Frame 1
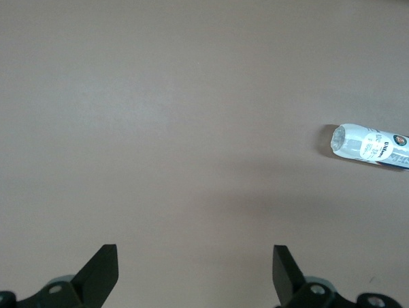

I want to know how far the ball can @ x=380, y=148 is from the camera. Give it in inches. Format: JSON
{"value_in": 21.2}

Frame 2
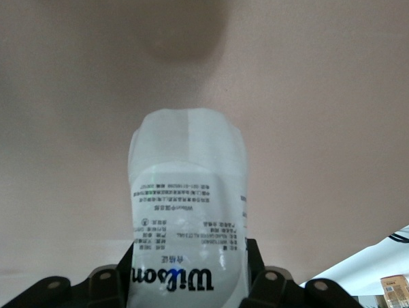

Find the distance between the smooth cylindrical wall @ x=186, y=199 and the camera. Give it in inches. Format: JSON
{"value_in": 4.7}

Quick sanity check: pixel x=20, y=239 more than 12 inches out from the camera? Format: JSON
{"value": true}

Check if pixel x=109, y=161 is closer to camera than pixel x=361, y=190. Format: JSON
{"value": true}

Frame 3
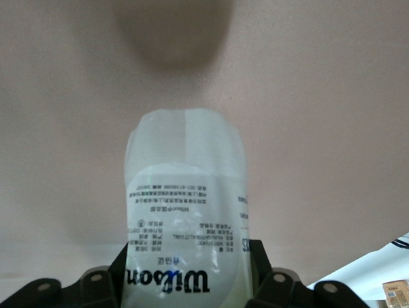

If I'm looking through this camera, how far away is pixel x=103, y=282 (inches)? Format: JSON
{"value_in": 4.3}

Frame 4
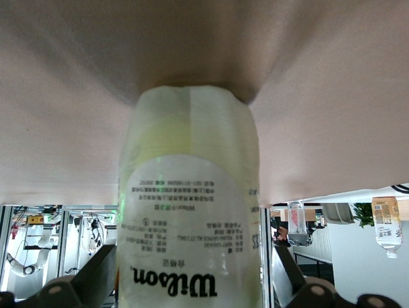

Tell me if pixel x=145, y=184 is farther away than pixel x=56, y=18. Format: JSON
{"value": true}

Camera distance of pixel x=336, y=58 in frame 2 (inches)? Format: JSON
{"value_in": 8.2}

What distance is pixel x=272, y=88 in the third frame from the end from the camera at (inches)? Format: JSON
{"value_in": 9.0}

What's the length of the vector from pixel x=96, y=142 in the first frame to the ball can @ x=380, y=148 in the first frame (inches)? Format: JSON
{"value_in": 24.6}

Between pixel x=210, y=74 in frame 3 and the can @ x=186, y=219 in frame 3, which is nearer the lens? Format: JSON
{"value": "can @ x=186, y=219 in frame 3"}

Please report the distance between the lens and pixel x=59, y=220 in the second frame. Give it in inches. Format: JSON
{"value_in": 16.5}

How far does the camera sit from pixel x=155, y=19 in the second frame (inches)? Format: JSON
{"value_in": 7.1}

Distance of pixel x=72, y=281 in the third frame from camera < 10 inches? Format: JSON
{"value": false}

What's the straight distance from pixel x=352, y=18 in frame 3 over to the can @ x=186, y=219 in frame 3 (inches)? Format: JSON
{"value_in": 6.8}

